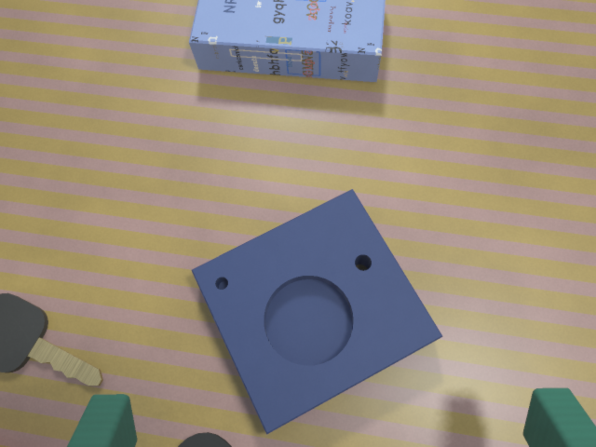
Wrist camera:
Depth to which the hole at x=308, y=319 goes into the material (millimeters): 6
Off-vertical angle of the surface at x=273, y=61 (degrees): 0
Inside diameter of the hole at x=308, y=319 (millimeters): 32
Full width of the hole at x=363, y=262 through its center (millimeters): 6
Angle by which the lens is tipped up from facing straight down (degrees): 20
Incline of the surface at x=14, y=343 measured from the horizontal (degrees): 0
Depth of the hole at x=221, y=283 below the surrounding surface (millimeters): 7
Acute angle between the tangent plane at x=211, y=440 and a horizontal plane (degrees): 1
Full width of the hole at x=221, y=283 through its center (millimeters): 5
